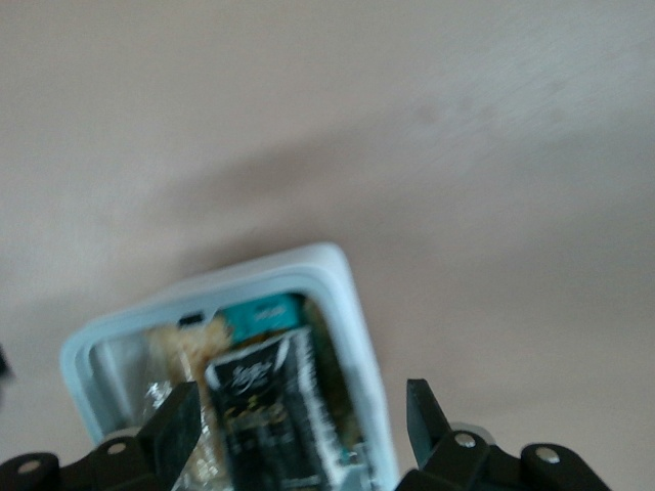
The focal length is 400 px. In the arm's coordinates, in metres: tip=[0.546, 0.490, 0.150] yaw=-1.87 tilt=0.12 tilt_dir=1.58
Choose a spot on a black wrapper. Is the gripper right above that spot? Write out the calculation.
Black wrapper: at (260, 399)
Going straight down, the gripper lands at: (313, 361)
Error right in the picture: about -0.024 m
Error up in the picture: about -0.016 m
Picture right, in the arm's axes = (cos(yaw), sin(yaw)) = (cos(-1.87), sin(-1.87)) = (-0.295, -0.956)
Picture up, in the arm's axes = (-sin(yaw), cos(yaw)) = (0.956, -0.295)
Move = error right * picture right + error up * picture up = -0.024 * (-0.295, -0.956) + (-0.016) * (0.956, -0.295) = (-0.008, 0.028) m
New position = tip + move = (0.546, 0.490) + (-0.008, 0.028) = (0.538, 0.518) m
Distance to move = sqrt((-0.008)^2 + 0.028^2) = 0.029 m
Lined up (within 0.02 m)? 0.029 >= 0.02, so no
